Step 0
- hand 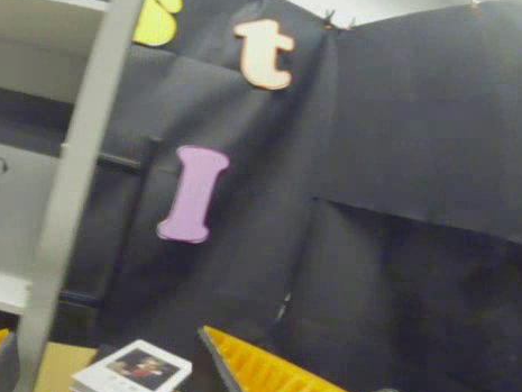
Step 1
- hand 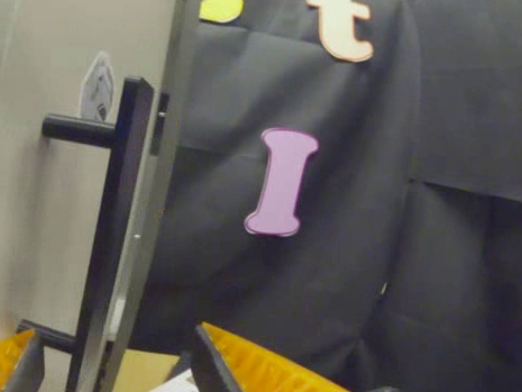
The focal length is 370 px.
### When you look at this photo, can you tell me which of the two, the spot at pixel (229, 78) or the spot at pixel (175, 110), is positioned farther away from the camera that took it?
the spot at pixel (229, 78)

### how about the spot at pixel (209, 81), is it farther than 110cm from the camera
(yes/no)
no

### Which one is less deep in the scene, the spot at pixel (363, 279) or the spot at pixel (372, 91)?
the spot at pixel (372, 91)

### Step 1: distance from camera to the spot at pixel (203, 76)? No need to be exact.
80cm

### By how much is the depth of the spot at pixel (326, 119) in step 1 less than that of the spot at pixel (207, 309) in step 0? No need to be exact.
19cm

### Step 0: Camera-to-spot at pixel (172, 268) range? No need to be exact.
99cm

